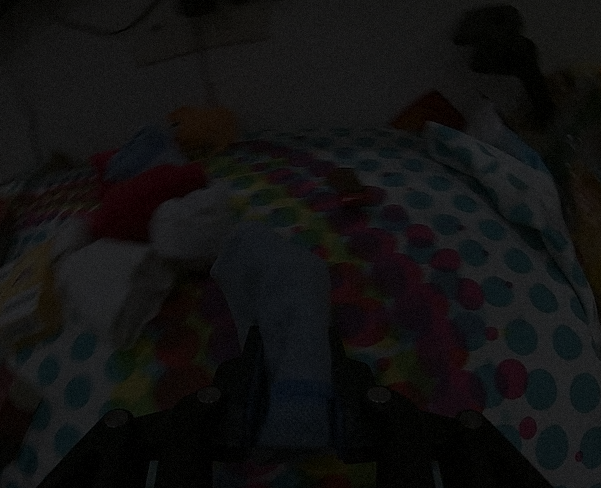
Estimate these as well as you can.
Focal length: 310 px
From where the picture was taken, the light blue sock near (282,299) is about 100 mm away.
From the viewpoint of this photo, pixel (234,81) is 318 mm away.
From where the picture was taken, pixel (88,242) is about 193 mm away.
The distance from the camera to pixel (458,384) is 127 mm.
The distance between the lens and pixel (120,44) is 278 mm.
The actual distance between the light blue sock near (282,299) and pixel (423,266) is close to 119 mm.
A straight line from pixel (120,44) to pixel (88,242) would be 272 mm long.
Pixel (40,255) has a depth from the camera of 188 mm.
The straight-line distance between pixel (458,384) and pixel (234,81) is 356 mm.
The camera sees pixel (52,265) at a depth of 181 mm.
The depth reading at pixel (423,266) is 185 mm.
